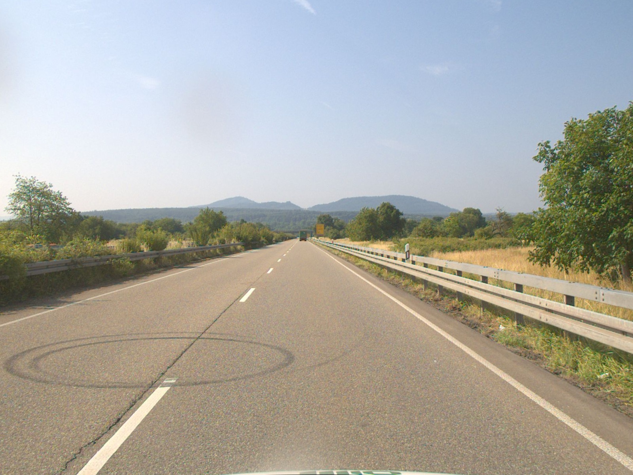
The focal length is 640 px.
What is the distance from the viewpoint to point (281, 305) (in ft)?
46.4

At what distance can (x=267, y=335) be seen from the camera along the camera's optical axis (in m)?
9.89

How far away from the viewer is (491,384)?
674 cm

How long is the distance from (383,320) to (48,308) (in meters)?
7.17

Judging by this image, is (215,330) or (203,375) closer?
(203,375)

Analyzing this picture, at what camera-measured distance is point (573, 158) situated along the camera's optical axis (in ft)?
80.9

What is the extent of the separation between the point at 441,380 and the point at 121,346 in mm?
4500

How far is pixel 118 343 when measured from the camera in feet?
29.8

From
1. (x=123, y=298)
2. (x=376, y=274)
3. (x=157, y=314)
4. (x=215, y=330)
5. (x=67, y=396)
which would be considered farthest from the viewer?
(x=376, y=274)

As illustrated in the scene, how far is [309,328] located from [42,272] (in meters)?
9.58

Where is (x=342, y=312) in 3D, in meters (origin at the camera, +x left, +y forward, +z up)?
(-0.53, 12.92, -1.44)

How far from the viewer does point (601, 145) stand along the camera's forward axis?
24.8 m

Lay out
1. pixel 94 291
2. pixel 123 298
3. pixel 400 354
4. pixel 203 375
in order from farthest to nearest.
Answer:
pixel 94 291
pixel 123 298
pixel 400 354
pixel 203 375

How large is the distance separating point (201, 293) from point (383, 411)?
1161cm

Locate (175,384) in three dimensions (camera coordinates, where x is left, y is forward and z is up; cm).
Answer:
(147, 664, -145)

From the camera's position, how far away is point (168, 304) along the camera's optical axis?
46.5 feet

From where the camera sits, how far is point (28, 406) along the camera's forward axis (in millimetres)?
5763

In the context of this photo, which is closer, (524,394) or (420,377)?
(524,394)

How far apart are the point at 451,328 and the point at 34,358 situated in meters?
6.39

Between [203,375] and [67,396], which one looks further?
[203,375]

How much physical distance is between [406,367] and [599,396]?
2136 mm

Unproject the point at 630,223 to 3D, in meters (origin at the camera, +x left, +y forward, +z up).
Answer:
(-10.24, 20.86, 0.42)

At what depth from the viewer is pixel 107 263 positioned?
73.5 feet
